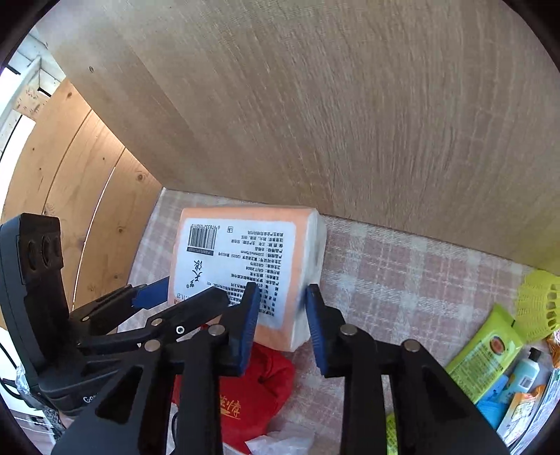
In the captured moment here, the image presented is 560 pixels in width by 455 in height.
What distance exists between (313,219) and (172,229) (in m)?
0.22

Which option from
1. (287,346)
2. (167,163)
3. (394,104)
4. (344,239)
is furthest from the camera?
(167,163)

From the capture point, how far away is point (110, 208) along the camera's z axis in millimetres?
239

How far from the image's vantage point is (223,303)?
0.13 meters

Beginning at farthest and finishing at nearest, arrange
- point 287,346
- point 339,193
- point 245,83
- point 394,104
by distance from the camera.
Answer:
point 339,193
point 287,346
point 245,83
point 394,104

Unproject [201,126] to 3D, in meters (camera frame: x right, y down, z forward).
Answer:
(-0.056, -0.075, 0.132)

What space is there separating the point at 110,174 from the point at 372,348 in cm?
34.6

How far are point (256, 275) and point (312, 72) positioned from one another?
0.11 metres

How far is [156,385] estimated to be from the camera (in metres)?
0.05

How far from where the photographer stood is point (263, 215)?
131 mm

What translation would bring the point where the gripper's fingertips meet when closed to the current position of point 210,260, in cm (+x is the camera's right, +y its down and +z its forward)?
(-4.9, -1.8, 1.1)

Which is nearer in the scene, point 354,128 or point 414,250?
point 354,128

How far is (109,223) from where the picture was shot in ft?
0.79

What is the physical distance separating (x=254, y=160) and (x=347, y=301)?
0.12 metres

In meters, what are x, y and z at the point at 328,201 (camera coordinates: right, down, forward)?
(0.035, -0.023, 0.153)

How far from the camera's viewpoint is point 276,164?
0.14 m

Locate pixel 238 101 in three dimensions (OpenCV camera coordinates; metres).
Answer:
(-0.023, -0.072, 0.101)

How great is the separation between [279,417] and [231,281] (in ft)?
0.42

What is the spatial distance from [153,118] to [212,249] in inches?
4.83

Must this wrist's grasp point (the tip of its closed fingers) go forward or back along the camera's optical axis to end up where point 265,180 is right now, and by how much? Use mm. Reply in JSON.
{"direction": "forward", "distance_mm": 35}

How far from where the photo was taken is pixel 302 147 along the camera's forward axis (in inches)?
4.58

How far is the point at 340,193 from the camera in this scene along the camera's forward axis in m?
0.14

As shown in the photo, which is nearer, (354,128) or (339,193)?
(354,128)

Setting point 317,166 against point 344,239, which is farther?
point 344,239

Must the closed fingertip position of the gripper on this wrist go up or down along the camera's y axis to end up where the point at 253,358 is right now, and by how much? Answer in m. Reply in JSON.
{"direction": "down", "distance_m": 0.050}

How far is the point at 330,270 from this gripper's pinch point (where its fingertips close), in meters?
0.05

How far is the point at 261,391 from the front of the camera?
0.371 feet
